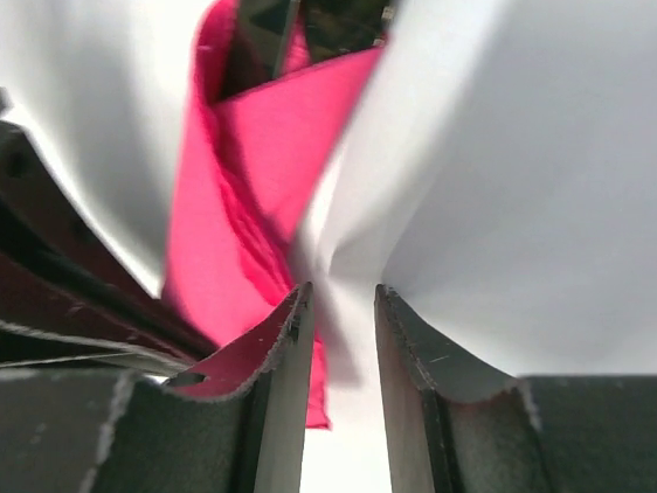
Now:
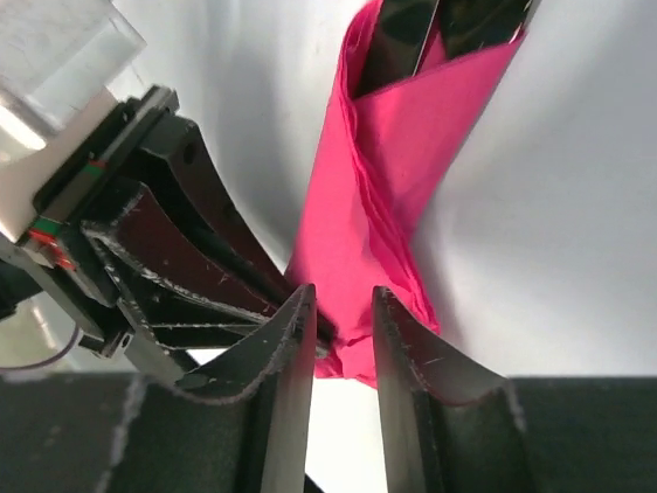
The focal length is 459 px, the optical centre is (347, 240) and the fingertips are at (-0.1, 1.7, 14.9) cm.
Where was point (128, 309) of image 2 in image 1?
out of view
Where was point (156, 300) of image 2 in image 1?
out of view
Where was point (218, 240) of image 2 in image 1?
[66, 263]
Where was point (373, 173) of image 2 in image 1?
[238, 186]
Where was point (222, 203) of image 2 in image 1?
[69, 220]
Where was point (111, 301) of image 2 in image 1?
out of view
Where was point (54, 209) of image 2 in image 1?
out of view
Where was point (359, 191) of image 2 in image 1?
[224, 206]
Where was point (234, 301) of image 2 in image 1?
[90, 333]
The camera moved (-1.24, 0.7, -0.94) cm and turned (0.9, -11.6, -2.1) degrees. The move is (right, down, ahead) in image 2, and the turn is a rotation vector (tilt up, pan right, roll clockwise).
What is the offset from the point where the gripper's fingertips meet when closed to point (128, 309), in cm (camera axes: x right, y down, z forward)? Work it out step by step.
Match in image 1: out of view, so can't triangulate
Estimated depth ≈ 18.6 cm
Right of the camera = (x − centre x) × depth / focal length = (128 − 347) × 18.6 / 459 = -8.9 cm
Down from the camera = (y − centre y) × depth / focal length = (309 − 240) × 18.6 / 459 = 2.8 cm
Offset = (right, down, depth) − fingertips = (-8.9, 2.8, 18.6) − (-0.1, 1.7, 14.9) = (-8.8, 1.1, 3.7) cm
Between the fingers? no
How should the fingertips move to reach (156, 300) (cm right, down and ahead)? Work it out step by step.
Match in image 1: out of view, so can't triangulate
Estimated depth ≈ 19.0 cm
Right of the camera = (x − centre x) × depth / focal length = (156 − 347) × 19.0 / 459 = -7.9 cm
Down from the camera = (y − centre y) × depth / focal length = (300 − 240) × 19.0 / 459 = 2.5 cm
Offset = (right, down, depth) − fingertips = (-7.9, 2.5, 19.0) − (-0.1, 1.7, 14.9) = (-7.8, 0.8, 4.1) cm
Between the fingers? no
